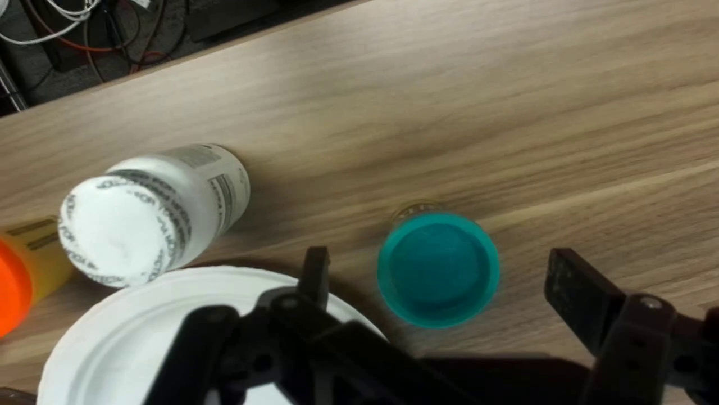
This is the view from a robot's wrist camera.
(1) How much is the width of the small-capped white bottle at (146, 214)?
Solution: 4.3 centimeters
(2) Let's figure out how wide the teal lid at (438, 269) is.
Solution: 5.0 centimeters
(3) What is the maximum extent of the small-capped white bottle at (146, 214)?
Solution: 8.5 centimeters
